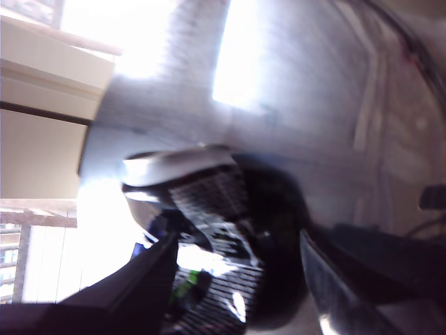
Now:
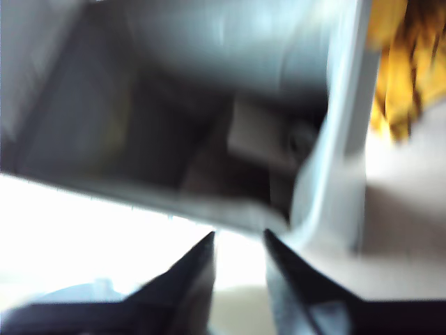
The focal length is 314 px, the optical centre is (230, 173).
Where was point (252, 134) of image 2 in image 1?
out of view
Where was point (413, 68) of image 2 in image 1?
out of view
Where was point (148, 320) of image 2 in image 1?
on the gripper
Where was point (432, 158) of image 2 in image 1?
out of view
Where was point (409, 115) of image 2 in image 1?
out of view
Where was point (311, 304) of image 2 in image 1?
on the gripper
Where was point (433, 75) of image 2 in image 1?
out of view
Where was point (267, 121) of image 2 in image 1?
out of view
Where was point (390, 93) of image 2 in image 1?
out of view
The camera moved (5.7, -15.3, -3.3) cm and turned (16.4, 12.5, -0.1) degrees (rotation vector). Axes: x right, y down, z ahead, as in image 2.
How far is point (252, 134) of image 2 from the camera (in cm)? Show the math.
Match in image 1: out of view, so can't triangulate
Depth by eye ≈ 44.8 cm
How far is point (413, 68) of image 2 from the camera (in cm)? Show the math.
Match in image 1: out of view, so can't triangulate
Depth by eye ≈ 82.7 cm
